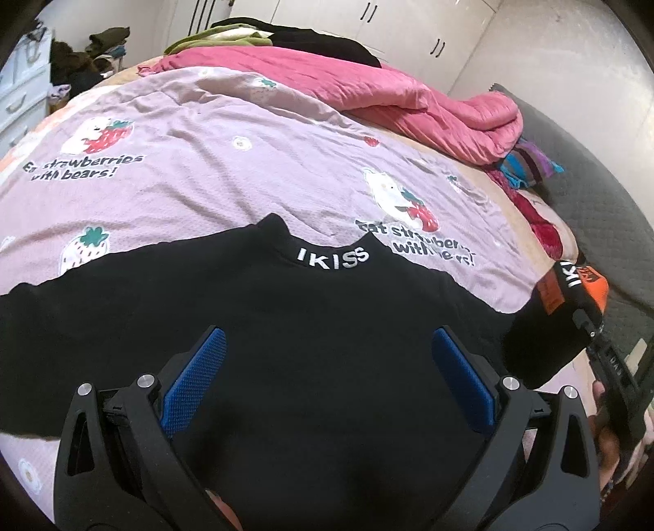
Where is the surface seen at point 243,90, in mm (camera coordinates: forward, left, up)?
(423, 177, 359)

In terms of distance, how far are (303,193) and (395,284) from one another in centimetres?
17.7

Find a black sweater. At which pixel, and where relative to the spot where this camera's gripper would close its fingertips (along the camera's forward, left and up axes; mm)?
[327, 327], offset (93, -1, -27)

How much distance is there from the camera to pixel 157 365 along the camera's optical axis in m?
0.138

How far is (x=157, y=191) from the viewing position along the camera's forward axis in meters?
0.242

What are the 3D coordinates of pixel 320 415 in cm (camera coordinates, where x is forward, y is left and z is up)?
(16.5, 0.5, -11.8)

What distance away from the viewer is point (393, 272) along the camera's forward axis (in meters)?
0.302

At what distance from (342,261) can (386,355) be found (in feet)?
0.377

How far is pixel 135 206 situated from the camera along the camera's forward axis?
0.220 meters

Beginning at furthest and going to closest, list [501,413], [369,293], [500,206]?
[500,206] → [369,293] → [501,413]

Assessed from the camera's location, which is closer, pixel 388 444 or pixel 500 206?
pixel 388 444

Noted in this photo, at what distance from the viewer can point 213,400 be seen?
14.7 cm

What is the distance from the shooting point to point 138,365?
13.0 centimetres

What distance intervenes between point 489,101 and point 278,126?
4.614ft

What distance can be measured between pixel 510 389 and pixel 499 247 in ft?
1.877

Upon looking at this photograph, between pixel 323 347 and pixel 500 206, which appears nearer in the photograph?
pixel 323 347

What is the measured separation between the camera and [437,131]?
84.0 centimetres

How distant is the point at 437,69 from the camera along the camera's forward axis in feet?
6.267

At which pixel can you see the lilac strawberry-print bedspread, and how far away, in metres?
(245, 135), 0.375 metres
